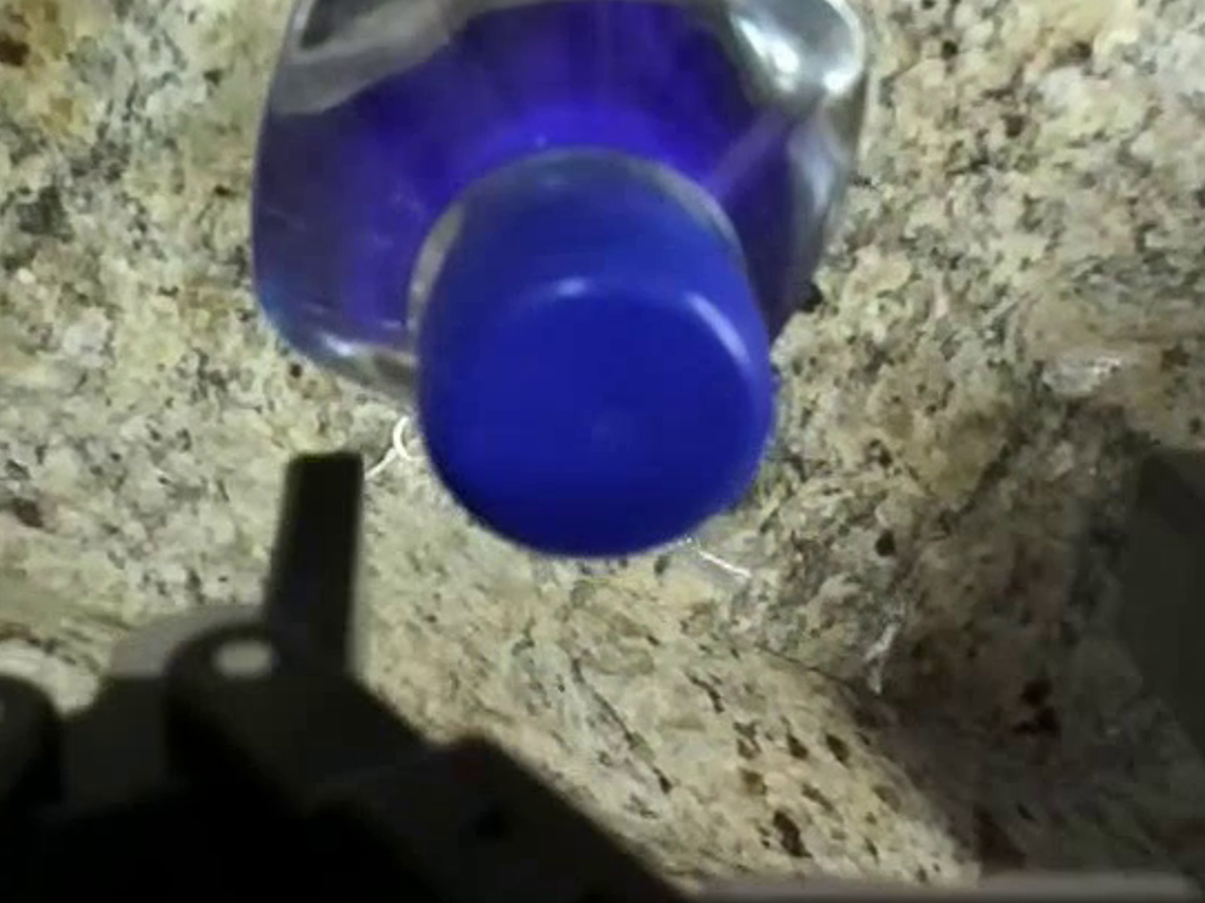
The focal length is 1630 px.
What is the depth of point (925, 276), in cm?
32.7
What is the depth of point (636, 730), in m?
0.32
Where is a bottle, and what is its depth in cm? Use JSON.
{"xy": [563, 114], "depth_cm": 15.4}
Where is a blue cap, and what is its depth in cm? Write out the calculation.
Location: (592, 325)
Opposite edges: (595, 159), (595, 554)
Span in pixels = 554 - 159 = 395 px
Physical span ≈ 3.4 cm
Distance = focal length · physical span / span in pixels = 1630 · 3.4 / 395 = 14.0 cm
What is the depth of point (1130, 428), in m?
0.34
